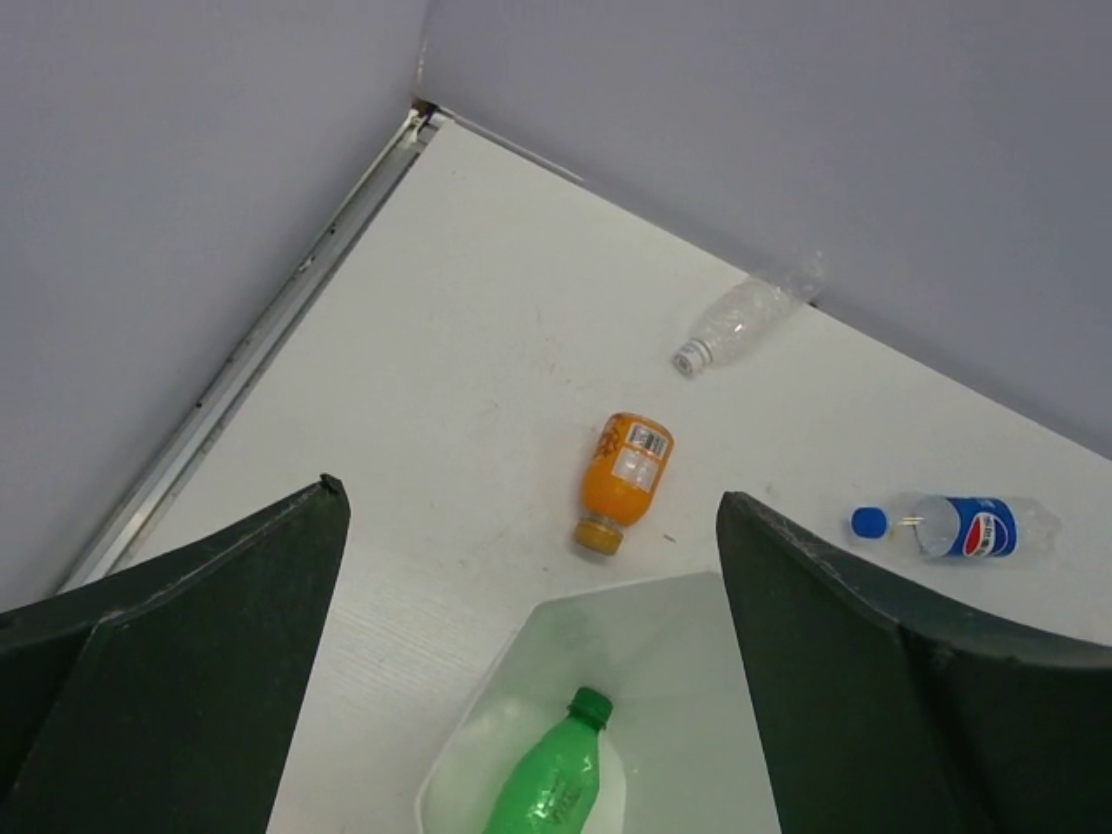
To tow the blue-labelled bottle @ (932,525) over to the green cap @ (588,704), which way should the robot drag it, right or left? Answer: left
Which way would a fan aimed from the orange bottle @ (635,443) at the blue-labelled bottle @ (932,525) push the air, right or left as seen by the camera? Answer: right
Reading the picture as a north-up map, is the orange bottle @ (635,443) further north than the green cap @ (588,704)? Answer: yes
